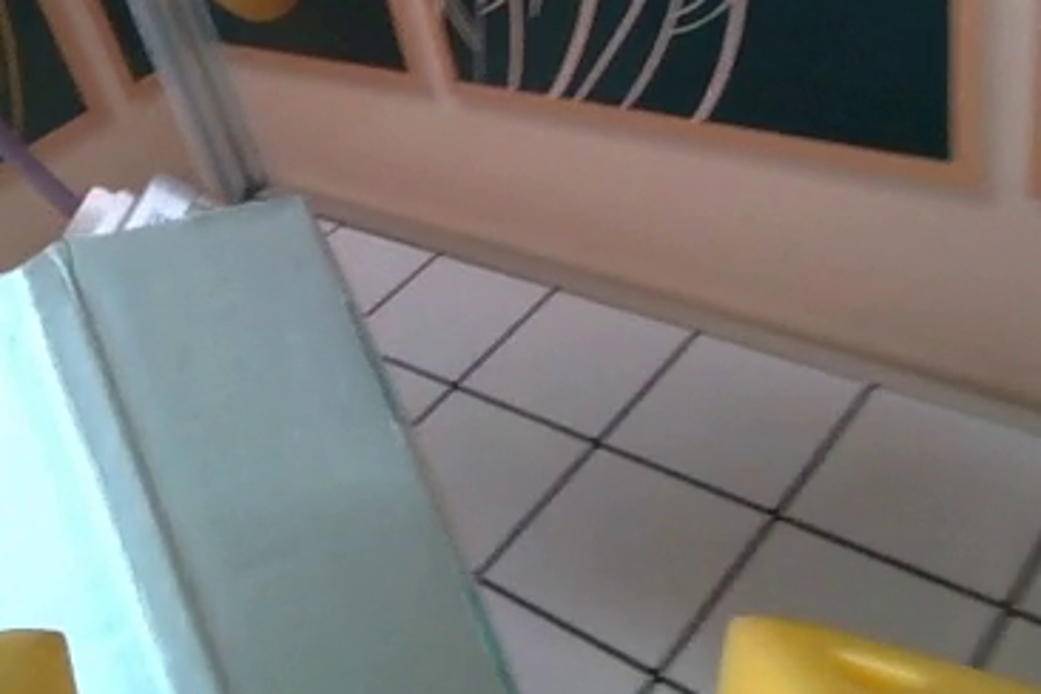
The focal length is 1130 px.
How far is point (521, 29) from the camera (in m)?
0.651
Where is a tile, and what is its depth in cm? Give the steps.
Position in the image: (632, 547)
Edge pixels: (551, 505), (707, 593)
Apparent size = √((707 − 551)² + (593 − 505)²) = 179 px
Real size ≈ 8.7 cm
Distance = focal length × real size / apparent size = 1130 × 8.7 / 179 = 54.9 cm
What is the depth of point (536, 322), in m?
0.679
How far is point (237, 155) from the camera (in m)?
0.944
